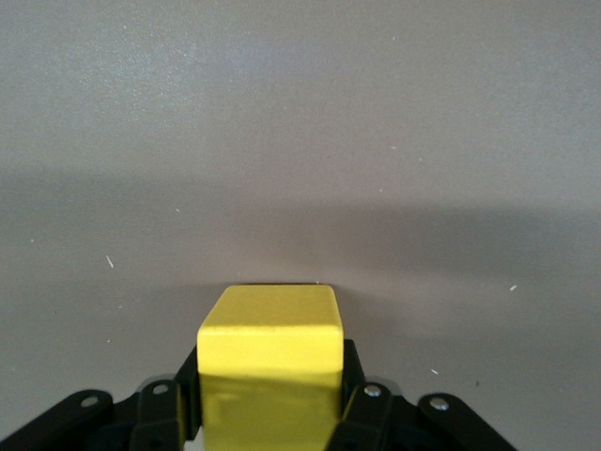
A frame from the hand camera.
What's the spatial distance between the spot at (448, 44) and the block at (269, 357)? Tell me briefly.
5.6 inches or so.

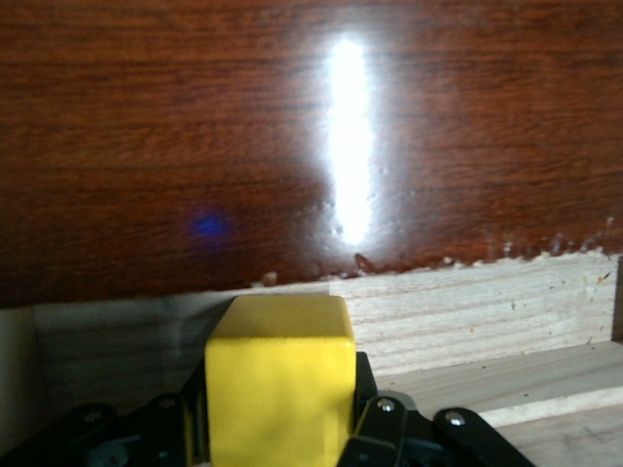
What's the spatial distance between the spot at (204, 207) and the yellow block at (279, 375)? Tell me briefly.
2.6 inches or so.

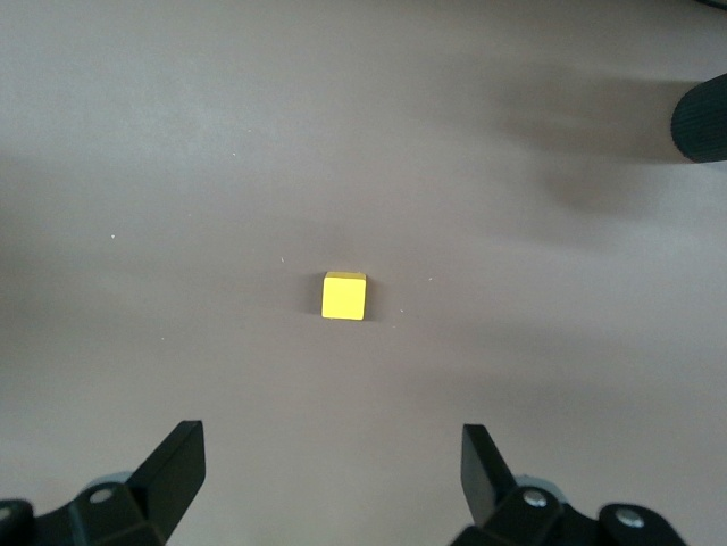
What's the spatial distance between the spot at (385, 413) and the block at (343, 296)? Tell me briefly.
7.5 inches or so.

